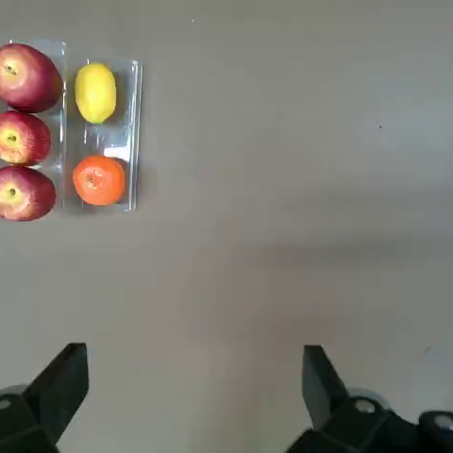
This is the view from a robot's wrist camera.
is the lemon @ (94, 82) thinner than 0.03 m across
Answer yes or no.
No.
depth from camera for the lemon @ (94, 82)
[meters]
0.506 m.
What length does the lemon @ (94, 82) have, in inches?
3.2 in.
